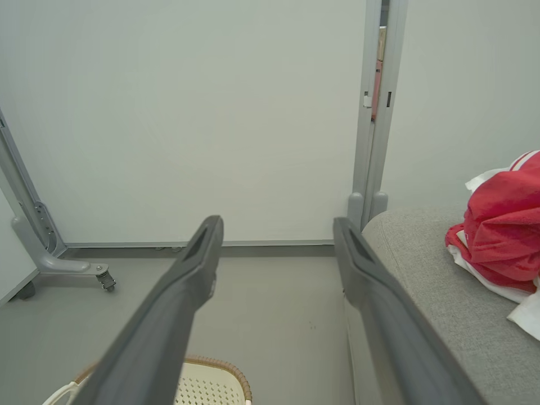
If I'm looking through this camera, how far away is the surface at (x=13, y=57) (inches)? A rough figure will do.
About 26 inches from the camera.

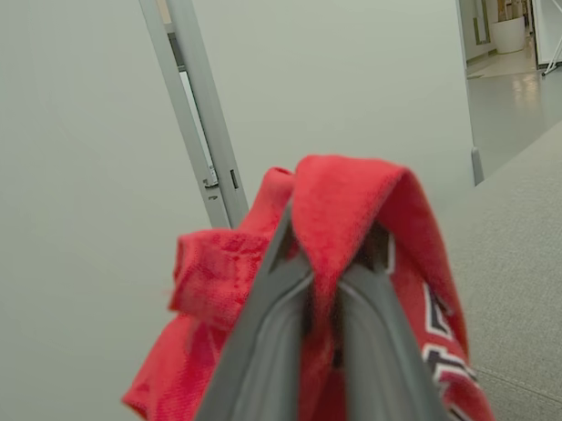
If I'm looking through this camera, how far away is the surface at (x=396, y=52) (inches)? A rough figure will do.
About 43 inches from the camera.

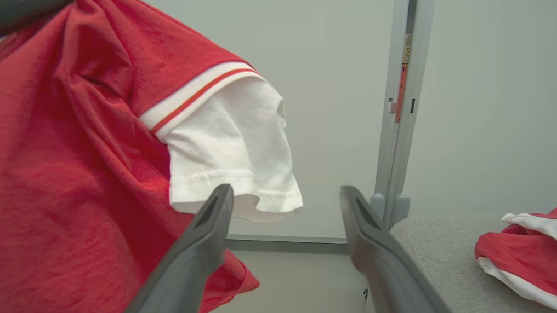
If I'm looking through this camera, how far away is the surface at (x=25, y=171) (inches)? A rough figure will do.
About 5 inches from the camera.

